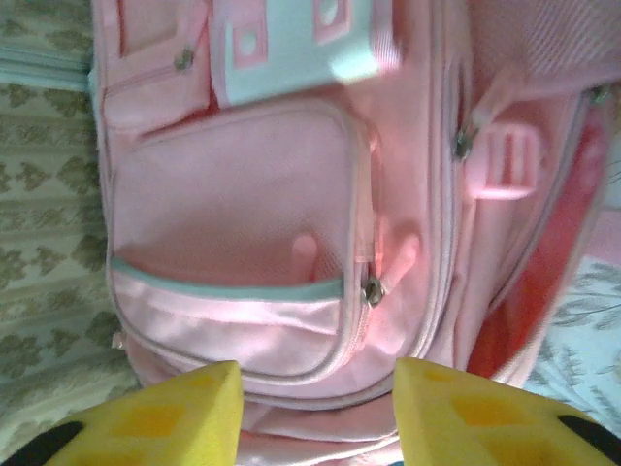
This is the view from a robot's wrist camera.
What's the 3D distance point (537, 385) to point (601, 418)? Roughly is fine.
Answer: about 3 cm
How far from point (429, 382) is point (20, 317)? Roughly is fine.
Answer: about 73 cm
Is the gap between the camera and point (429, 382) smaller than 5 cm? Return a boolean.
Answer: false
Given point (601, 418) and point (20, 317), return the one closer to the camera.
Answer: point (601, 418)
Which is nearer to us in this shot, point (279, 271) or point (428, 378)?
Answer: point (428, 378)
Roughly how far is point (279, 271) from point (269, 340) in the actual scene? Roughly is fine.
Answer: about 4 cm
